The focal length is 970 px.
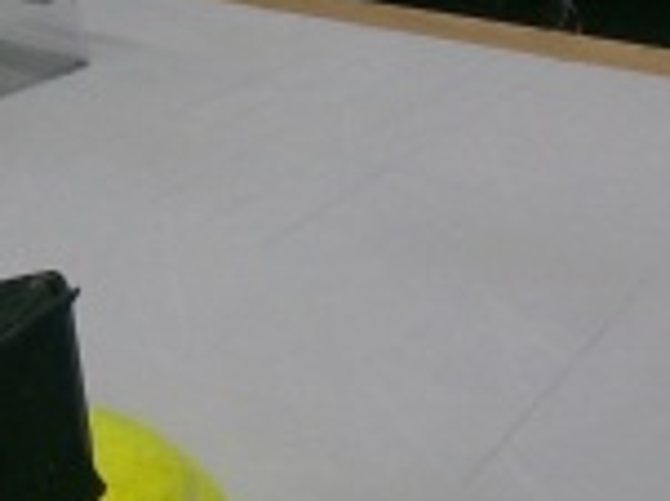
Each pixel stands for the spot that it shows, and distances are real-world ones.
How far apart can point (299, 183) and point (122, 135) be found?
96 mm

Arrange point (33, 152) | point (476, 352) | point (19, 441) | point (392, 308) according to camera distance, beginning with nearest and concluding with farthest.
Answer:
point (19, 441)
point (476, 352)
point (392, 308)
point (33, 152)

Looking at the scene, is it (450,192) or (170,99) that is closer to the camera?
(450,192)

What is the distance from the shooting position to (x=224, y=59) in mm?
505

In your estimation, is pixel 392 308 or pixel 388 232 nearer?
pixel 392 308

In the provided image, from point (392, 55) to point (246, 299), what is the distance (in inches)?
9.29

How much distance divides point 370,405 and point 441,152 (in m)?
0.163

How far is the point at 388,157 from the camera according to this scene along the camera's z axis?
38.9 cm

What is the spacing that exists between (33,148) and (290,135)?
0.343 ft

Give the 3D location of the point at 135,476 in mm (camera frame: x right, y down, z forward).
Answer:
(-30, 35, 152)

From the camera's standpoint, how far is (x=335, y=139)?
1.344 ft

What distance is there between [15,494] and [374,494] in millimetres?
154

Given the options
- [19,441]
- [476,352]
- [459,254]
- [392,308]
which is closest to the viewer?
[19,441]

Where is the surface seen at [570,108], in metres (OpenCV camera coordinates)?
(0.106, -0.064, 0.423)

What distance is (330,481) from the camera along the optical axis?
230mm

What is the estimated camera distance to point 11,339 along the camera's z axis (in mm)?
78

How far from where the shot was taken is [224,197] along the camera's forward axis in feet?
1.210

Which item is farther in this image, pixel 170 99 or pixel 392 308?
pixel 170 99

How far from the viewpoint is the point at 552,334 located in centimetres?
27.4

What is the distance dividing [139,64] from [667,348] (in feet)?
1.088

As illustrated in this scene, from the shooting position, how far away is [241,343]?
0.929 feet

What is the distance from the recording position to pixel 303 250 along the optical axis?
1.078 feet

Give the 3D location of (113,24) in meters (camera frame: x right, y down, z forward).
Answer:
(-0.122, -0.127, 0.571)
